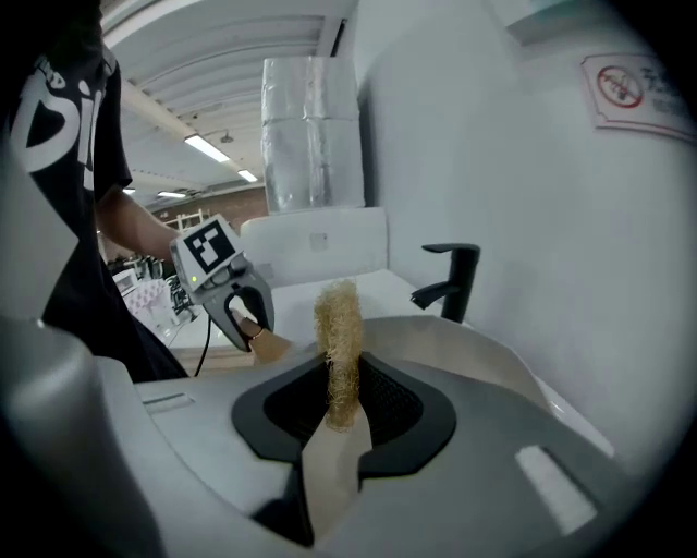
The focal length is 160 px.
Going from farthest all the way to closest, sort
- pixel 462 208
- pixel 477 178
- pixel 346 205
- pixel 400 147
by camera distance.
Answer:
pixel 346 205 > pixel 400 147 > pixel 462 208 > pixel 477 178

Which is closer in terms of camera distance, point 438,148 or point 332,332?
point 332,332

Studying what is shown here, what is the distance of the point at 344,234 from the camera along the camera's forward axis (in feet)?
1.83

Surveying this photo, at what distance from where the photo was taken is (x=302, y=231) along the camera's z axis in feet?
1.72

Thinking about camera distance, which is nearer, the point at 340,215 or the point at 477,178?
the point at 477,178

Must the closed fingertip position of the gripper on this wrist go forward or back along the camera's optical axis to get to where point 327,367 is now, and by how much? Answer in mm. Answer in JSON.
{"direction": "back", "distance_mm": 21}

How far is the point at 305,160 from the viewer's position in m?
0.51

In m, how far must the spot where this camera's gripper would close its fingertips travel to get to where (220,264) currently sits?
0.18

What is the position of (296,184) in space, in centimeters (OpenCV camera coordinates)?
(-19.0, -31.8, 52.4)

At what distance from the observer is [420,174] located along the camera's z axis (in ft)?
1.26

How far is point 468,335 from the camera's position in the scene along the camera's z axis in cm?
19.6

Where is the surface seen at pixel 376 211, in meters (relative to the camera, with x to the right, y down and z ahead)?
(0.092, -0.225, 0.566)

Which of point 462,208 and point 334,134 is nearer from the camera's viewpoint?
point 462,208

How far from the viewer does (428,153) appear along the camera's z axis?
33.9cm

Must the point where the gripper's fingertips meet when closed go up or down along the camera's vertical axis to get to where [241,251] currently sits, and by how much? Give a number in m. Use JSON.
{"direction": "up", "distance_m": 0.086}

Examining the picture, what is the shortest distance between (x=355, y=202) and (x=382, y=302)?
0.40 m

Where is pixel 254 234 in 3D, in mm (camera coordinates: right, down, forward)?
(-313, -129, 483)

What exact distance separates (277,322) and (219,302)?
0.20 m

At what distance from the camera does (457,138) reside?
0.25 m

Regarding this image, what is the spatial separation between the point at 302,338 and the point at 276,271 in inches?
11.71

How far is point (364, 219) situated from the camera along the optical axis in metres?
0.56

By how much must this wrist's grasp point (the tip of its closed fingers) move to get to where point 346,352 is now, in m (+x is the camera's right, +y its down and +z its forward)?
(0.005, -0.009, -0.019)

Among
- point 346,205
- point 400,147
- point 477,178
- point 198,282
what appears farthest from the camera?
point 346,205

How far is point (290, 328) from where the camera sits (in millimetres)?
349

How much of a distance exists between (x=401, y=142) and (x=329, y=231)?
0.37 metres

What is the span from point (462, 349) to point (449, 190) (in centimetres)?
32.6

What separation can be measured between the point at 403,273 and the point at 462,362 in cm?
38.8
